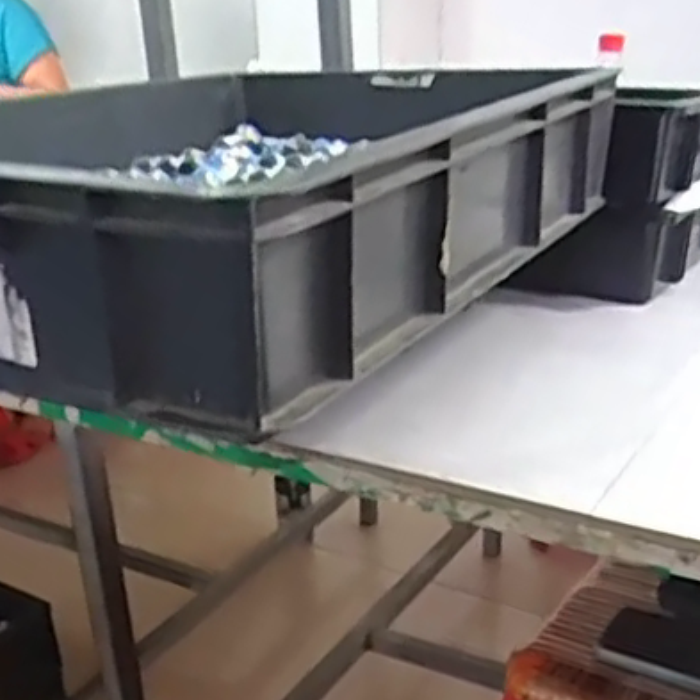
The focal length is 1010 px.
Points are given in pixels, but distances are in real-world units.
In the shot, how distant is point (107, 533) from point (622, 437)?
1.688 ft

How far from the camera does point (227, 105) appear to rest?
1057 mm

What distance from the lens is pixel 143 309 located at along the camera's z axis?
1.523 feet

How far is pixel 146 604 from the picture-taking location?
1.699 meters

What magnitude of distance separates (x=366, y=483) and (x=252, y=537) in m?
1.395

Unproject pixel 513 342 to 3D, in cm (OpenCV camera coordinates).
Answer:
(14.2, -0.4, 88.0)

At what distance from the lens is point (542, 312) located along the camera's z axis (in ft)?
3.164

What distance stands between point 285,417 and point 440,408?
28.5 centimetres

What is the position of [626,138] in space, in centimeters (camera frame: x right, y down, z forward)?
(24.8, -18.7, 93.0)

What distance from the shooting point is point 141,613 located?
1.703m

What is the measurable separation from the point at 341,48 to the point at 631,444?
2.555 feet

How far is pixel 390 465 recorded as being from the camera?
2.160ft

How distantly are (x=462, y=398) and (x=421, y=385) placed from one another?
0.033 metres

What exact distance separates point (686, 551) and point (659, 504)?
0.224 meters

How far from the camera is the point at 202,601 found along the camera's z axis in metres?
1.598

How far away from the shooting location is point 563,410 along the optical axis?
2.574 feet

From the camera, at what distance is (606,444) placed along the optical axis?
75.4 cm

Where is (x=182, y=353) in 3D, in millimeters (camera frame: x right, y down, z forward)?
(-77, 3, 467)
